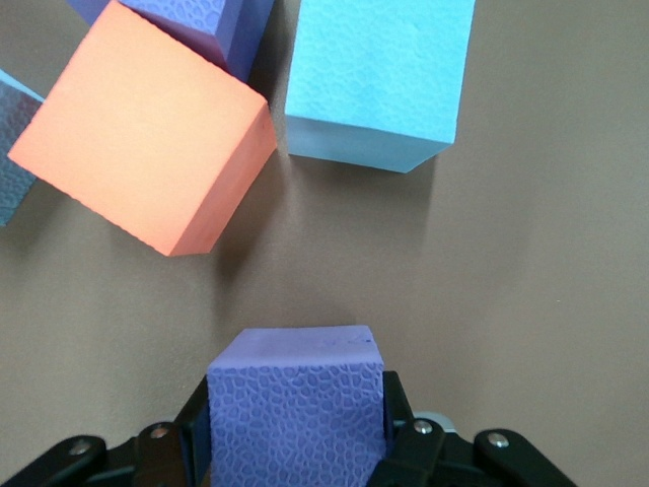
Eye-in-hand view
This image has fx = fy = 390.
(1) Compared with the spot at (x=291, y=221), is the purple block seen at (x=293, y=351) closer to the camera?
Solution: yes
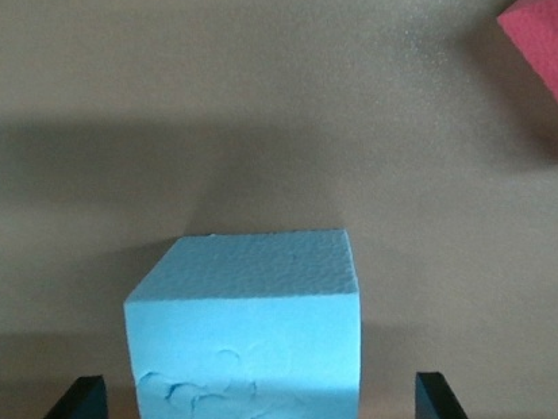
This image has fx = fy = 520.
(2) Compared with the spot at (x=411, y=230), is the blue block seen at (x=247, y=366) closer to the camera?
Solution: yes
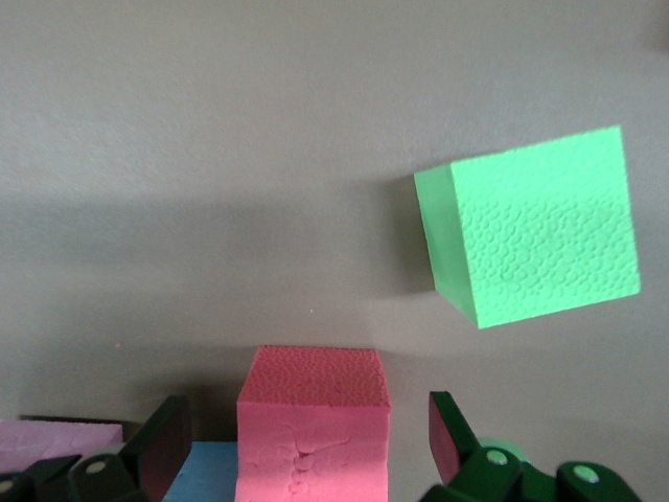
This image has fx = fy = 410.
(3) Compared with the spot at (x=165, y=122), is the red block seen at (x=310, y=424) closer to the camera?
Solution: yes
